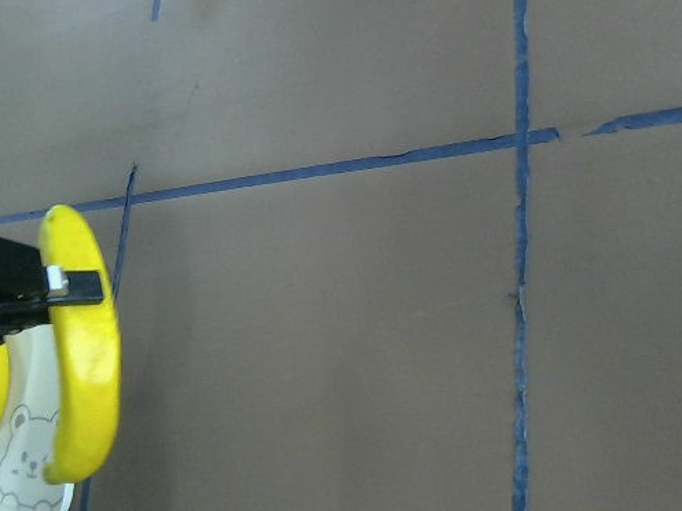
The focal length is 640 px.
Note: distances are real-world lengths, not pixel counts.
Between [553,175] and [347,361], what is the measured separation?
0.198 m

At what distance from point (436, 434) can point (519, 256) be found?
0.132 metres

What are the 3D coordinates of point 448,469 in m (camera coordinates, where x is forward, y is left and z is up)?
(0.420, -0.071, -0.141)

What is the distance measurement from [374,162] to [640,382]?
24.6 cm

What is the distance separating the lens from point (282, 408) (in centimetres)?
49.7

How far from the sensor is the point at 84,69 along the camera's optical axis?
74.2 cm

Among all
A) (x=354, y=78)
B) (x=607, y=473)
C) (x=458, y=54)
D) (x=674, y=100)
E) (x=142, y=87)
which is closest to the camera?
(x=607, y=473)

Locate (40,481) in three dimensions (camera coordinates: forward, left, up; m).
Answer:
(0.621, 0.295, -0.222)

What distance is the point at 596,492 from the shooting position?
37.4 cm

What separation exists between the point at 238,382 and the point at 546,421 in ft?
0.814

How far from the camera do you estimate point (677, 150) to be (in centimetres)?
39.2

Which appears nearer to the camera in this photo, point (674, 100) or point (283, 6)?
point (674, 100)

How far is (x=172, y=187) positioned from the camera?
0.618 metres

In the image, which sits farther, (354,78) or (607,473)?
(354,78)

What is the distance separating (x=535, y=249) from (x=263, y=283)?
8.90 inches

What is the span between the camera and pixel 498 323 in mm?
425

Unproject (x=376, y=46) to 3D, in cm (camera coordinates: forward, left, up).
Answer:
(52.8, -2.9, 17.5)

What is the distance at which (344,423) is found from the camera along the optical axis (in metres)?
0.467

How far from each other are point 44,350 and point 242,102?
334 millimetres

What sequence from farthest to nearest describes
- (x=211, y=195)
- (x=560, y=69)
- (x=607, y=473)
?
(x=211, y=195) > (x=560, y=69) > (x=607, y=473)

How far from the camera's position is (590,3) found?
0.440 m

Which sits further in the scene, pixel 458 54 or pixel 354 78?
pixel 354 78

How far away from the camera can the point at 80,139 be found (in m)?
0.715
